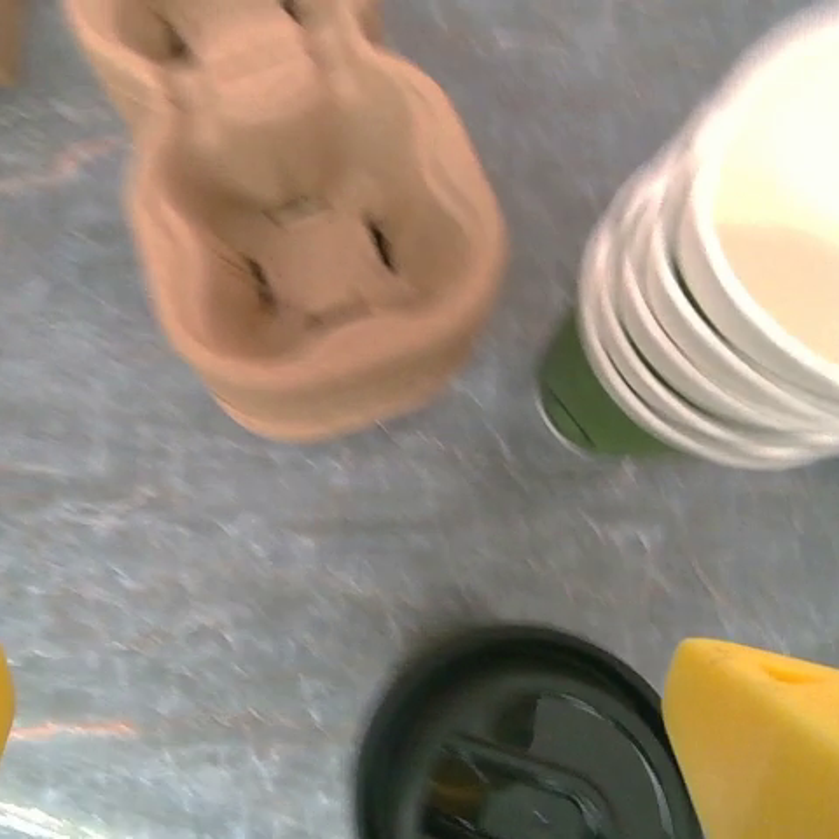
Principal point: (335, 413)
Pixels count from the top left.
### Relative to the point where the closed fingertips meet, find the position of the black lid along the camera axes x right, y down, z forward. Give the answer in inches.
1.7, 1.6, 2.8

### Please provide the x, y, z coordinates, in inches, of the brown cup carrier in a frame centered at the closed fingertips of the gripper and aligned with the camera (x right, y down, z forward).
-0.3, -4.3, 6.0

